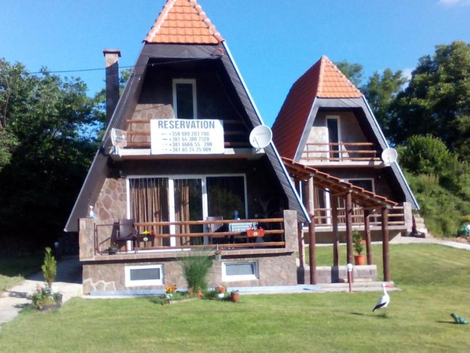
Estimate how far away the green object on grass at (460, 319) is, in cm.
986.7
